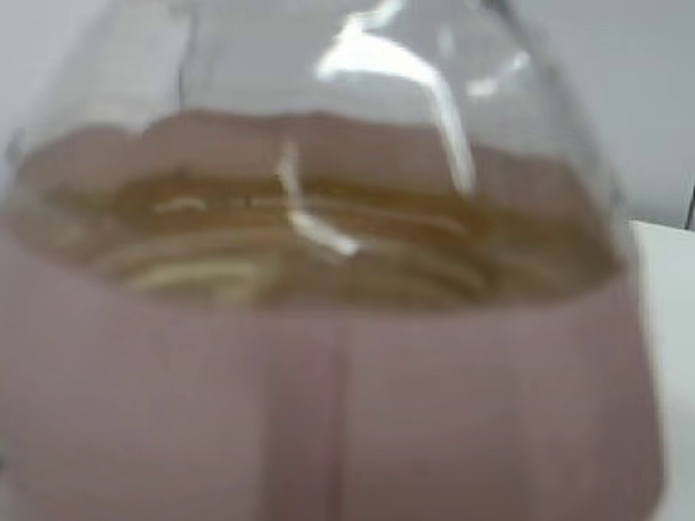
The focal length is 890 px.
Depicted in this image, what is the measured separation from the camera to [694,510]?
0.298 meters

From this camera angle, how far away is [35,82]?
1.946 feet

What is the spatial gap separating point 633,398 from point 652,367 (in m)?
0.025

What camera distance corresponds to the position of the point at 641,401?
1.178 ft

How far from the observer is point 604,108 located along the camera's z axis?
21.94 inches

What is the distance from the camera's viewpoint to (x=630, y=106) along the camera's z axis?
549mm

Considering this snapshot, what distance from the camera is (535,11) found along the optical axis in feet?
1.824

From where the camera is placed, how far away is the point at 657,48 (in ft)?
1.736

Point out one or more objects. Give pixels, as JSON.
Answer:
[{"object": "bottle", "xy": [296, 443]}]

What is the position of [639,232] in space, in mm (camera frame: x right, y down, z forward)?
(162, -15, 525)

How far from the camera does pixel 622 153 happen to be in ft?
1.844

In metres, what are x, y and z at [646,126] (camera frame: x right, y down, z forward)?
(0.172, -0.077, 0.549)

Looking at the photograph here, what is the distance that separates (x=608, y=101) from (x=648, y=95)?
2.2 cm
